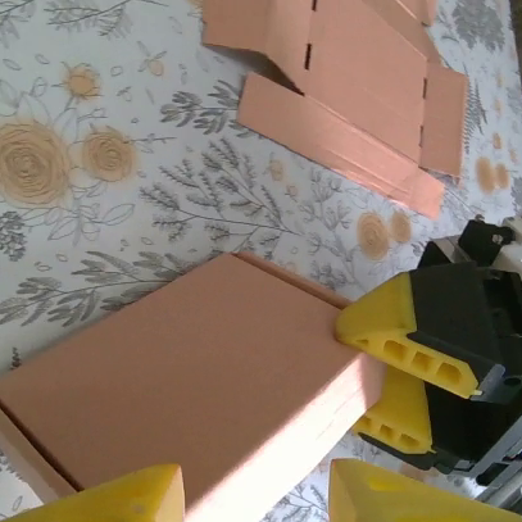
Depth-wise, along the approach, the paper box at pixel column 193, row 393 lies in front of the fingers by 3.8 inches.
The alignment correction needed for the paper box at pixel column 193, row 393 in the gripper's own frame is 1.0 inches left and 1.9 inches down.
